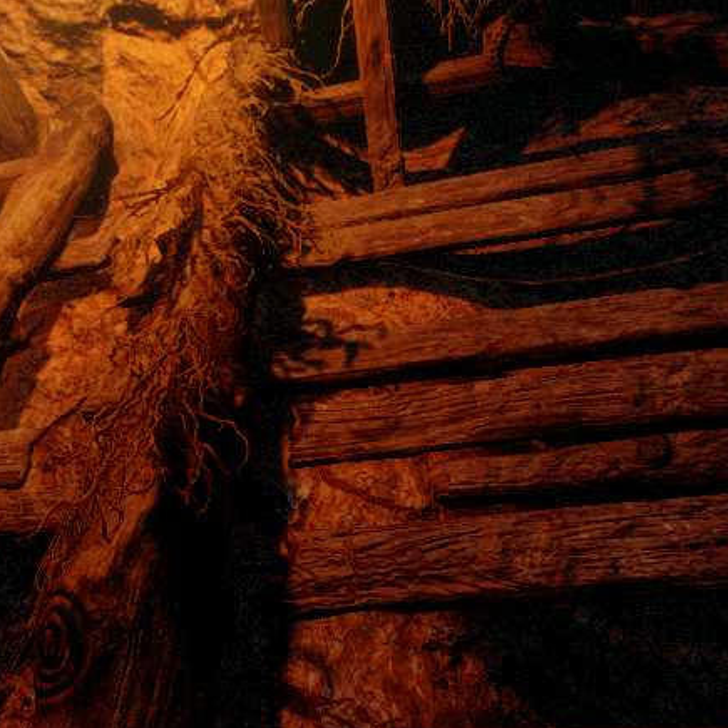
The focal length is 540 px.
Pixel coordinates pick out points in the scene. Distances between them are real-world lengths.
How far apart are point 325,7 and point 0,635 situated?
328 cm

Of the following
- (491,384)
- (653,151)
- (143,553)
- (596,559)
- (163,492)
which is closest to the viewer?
(143,553)

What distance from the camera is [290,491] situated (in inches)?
67.0

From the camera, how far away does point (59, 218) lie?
8.83 feet

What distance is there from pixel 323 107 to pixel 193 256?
1.44 metres

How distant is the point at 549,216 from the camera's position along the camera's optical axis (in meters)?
2.39

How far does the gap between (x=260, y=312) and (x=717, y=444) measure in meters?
1.75

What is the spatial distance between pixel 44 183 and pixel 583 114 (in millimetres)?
3216

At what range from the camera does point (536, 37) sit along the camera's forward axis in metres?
2.68

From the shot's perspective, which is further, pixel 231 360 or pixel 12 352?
pixel 12 352

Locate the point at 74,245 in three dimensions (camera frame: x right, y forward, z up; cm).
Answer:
(-152, 274, 61)

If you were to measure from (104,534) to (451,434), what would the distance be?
1037 mm

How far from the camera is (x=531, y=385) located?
179 centimetres

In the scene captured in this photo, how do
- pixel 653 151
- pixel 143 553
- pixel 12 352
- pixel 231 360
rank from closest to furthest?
pixel 143 553 → pixel 231 360 → pixel 12 352 → pixel 653 151

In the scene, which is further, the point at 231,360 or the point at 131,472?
the point at 231,360

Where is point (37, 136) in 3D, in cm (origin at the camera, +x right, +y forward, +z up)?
(-204, 330, 140)

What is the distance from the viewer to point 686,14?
2.93 m

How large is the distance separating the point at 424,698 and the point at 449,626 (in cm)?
21

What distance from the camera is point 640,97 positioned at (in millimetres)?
3684

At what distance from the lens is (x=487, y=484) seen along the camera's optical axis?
1568 mm

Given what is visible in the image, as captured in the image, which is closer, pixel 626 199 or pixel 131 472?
pixel 131 472

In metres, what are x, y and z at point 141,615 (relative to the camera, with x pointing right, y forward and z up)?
(-0.47, 1.05, -0.53)

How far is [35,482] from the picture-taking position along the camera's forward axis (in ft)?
6.87
